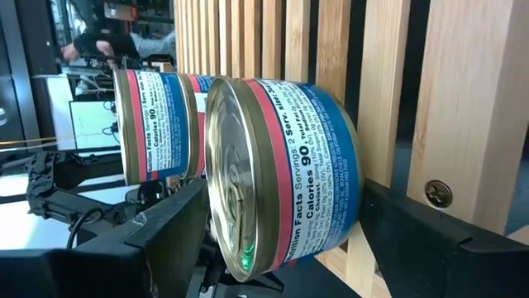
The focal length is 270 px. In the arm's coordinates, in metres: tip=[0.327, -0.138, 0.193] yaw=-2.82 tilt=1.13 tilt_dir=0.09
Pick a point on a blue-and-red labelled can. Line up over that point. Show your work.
Blue-and-red labelled can: at (281, 169)
Where the gripper would land: (289, 193)
Offset right in the image ≈ 0.014 m (measured parallel to the ground, though from here the point appears left of the landing spot)
Offset up in the image ≈ 0.014 m
Image right, in the arm's axes = (cos(yaw), sin(yaw)) = (cos(-2.82), sin(-2.82)) = (-0.949, -0.316)
Image up, in the arm's axes = (-sin(yaw), cos(yaw)) = (0.316, -0.949)
Move = offset right × image right + offset up × image up = 0.014 × (-0.949, -0.316) + 0.014 × (0.316, -0.949) = (-0.009, -0.018) m
New position = tip + move = (0.327, -0.138) + (-0.009, -0.018) = (0.318, -0.156) m
Length of the move = √((-0.009)² + (-0.018)²) = 0.02012 m
Lined up before the move (within 0.02 m)? 0.02012 ≥ 0.02, so no
